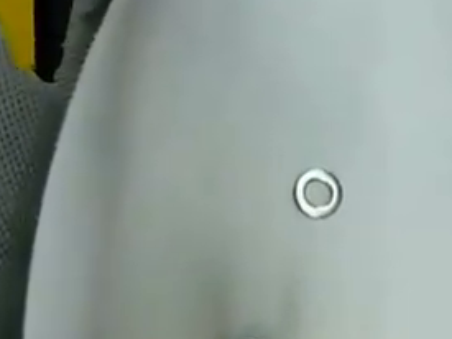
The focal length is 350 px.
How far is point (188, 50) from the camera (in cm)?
14.9
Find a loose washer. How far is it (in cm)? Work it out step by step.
Location: (319, 194)
Opposite edges: (299, 175), (335, 211)
Span in pixels = sqrt((335 - 299)^2 + (211 - 175)^2) = 51 px
Physical span: about 2.0 cm
Distance from the camera = focal length * physical span / span in pixels = 350 * 2.0 / 51 = 13.7 cm
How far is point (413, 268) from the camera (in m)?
0.128
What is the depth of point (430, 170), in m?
0.136
